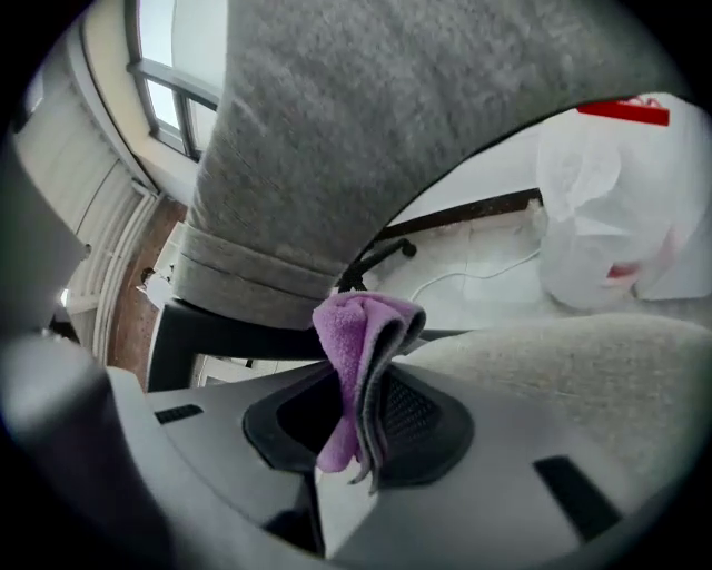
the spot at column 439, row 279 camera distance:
27.8 in.
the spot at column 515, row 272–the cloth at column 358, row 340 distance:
26.5 in.
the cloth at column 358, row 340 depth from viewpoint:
3.6 in.
